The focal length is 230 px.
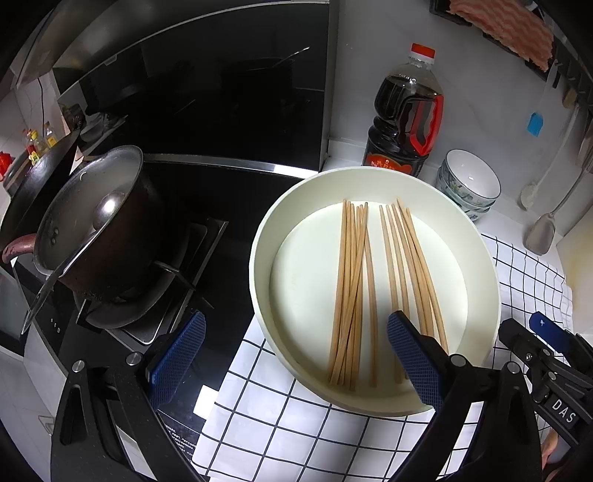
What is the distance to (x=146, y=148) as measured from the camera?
433mm

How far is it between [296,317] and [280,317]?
0.017 metres

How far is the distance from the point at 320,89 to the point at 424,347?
1.035 ft

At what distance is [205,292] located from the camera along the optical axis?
0.893 feet

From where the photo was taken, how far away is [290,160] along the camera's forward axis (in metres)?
0.378

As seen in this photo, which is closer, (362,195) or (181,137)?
(362,195)

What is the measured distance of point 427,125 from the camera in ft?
0.761

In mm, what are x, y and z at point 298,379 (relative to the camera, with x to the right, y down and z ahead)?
(1, 98, 150)

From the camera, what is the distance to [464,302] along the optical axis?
234 millimetres

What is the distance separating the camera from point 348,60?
26.4cm

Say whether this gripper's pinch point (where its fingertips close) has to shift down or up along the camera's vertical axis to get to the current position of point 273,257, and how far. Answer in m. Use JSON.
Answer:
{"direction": "up", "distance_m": 0.023}

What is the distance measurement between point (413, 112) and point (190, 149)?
16.50 inches

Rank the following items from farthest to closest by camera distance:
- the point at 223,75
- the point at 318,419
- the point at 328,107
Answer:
the point at 328,107 > the point at 223,75 > the point at 318,419

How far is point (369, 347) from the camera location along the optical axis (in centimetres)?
21.4

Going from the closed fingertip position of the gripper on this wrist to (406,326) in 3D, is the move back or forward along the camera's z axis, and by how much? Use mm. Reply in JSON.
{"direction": "back", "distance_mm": 41}

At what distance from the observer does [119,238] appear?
16.5 cm

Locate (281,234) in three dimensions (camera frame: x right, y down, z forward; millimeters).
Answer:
(-18, -16, 272)

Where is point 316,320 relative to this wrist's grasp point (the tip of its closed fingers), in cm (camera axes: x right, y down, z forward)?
(2.1, 4.1, 10.0)

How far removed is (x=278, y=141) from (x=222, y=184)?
12.3cm

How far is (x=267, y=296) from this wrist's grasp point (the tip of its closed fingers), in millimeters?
114

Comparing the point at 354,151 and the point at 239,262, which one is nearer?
the point at 239,262

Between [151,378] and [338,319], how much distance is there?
0.199m

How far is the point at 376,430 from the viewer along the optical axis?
17.9 cm

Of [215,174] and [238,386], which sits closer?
[238,386]

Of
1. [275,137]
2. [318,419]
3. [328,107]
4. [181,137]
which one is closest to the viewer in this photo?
[318,419]

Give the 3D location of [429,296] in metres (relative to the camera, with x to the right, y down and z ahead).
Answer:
(0.163, 0.059, 0.241)

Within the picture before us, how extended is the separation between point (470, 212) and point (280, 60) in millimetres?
363
